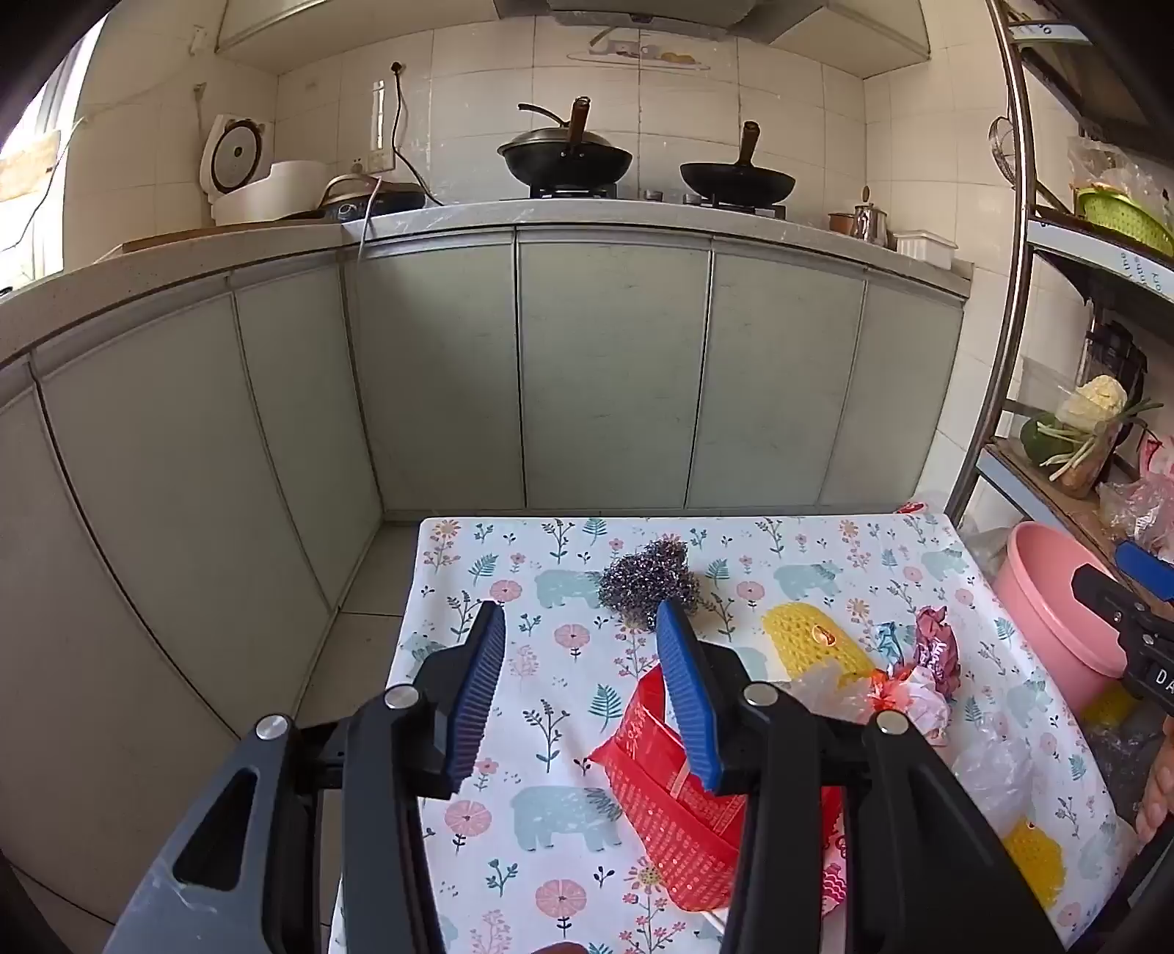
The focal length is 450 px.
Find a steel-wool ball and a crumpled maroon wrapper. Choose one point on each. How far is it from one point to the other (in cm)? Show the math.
Steel-wool ball: pixel (645, 579), depth ≈ 28.1 cm
Crumpled maroon wrapper: pixel (936, 649), depth ≈ 19.1 cm
Difference across the image ≈ 16.9 cm
Depth difference = 28.1 - 19.1 = 9.0 cm
Total distance = √(difference across the image² + depth difference²) = √(16.9² + 9.0²) = 19.1 cm
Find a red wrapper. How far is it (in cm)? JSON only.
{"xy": [660, 807], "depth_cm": 15.4}
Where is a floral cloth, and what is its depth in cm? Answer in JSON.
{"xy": [513, 734], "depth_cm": 22.4}
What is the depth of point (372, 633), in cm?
85.4
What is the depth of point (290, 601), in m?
0.663
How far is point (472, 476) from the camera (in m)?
1.066
